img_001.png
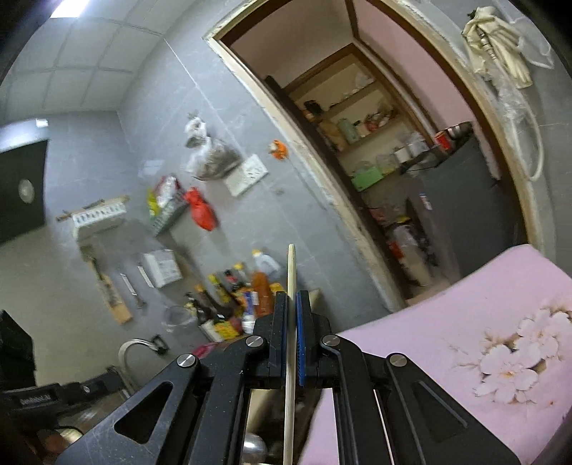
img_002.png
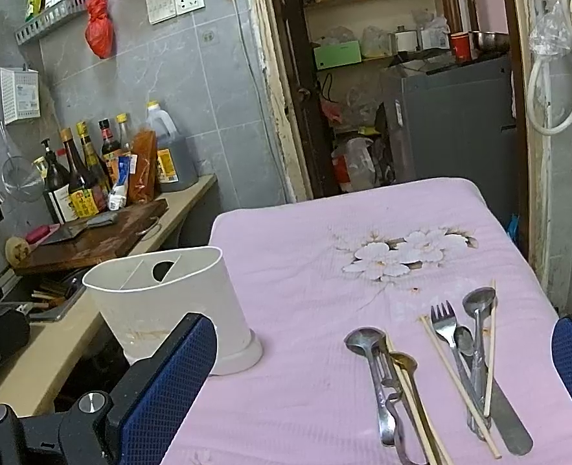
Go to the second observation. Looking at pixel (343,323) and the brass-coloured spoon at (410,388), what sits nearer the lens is the brass-coloured spoon at (410,388).
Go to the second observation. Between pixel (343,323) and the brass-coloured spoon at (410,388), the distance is 12.8 cm.
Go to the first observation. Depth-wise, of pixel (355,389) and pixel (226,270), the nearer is pixel (355,389).
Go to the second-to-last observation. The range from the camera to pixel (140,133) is 91.5 cm.
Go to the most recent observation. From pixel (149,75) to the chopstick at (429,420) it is 107.8 cm.
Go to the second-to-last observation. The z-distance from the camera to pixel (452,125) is 99.2 cm.
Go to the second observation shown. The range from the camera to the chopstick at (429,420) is 28.9 cm.
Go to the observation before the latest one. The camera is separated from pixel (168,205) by 81.1 cm.
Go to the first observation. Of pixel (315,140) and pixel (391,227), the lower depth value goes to pixel (315,140).
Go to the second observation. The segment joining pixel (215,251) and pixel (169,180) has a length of 71.3 cm.
